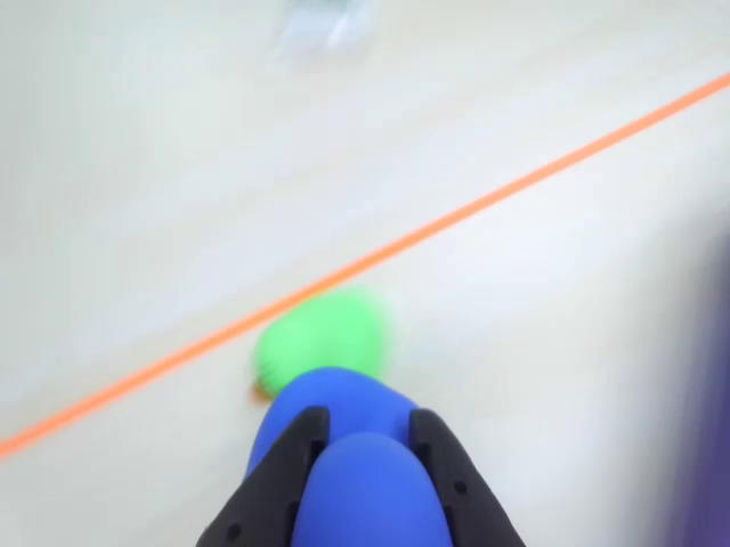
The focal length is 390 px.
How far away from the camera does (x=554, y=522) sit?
15.8 cm

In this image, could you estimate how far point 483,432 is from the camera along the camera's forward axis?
18.5cm

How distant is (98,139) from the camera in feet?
1.070

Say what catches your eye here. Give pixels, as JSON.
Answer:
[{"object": "blue duck", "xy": [362, 490]}, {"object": "green duck", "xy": [325, 332]}]

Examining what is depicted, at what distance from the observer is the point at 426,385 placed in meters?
0.203

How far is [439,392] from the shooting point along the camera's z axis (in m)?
0.200
